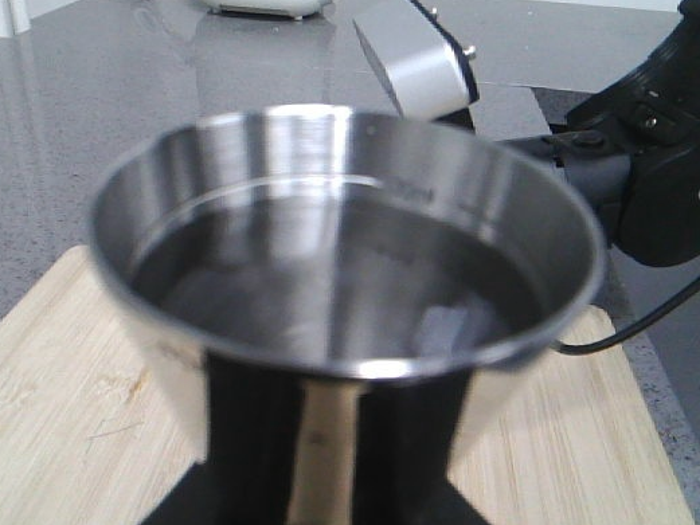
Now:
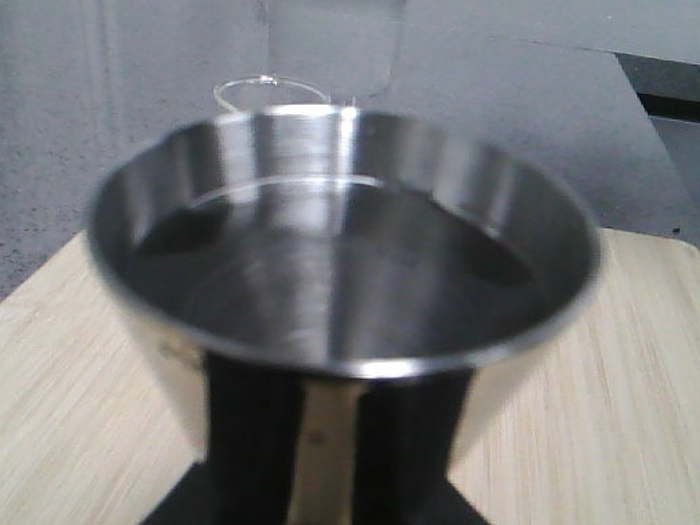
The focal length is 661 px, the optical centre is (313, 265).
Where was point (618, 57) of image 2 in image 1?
[535, 91]
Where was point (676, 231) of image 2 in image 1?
hidden
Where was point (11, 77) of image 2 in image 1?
out of view
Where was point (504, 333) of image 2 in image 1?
on the gripper
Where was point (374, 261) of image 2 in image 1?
moved
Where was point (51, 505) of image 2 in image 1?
out of view
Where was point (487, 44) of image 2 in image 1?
hidden
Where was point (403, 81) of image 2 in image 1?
hidden
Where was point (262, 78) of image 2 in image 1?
hidden
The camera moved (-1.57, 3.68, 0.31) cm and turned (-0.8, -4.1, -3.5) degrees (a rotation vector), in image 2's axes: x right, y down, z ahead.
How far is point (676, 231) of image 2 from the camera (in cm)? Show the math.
Match in image 1: hidden, so can't triangulate
Depth ≈ 38.2 cm
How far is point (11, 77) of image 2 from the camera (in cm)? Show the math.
Match in image 1: out of view, so can't triangulate
Depth ≈ 49.9 cm
